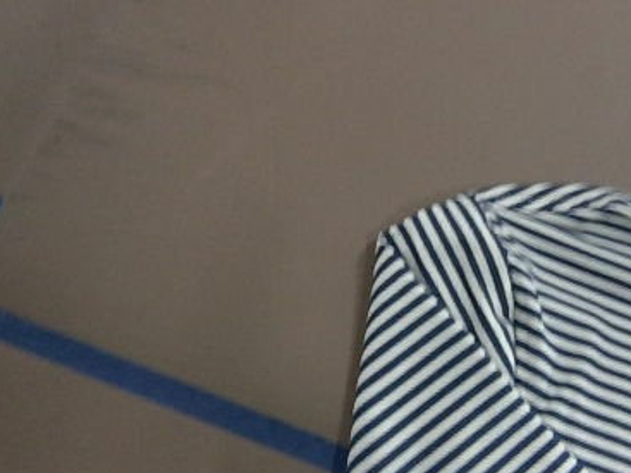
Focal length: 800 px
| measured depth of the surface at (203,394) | 27.9 cm |
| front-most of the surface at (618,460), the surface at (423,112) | the surface at (618,460) |
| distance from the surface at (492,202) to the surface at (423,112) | 5.0 cm |
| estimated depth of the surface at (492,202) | 32.2 cm |
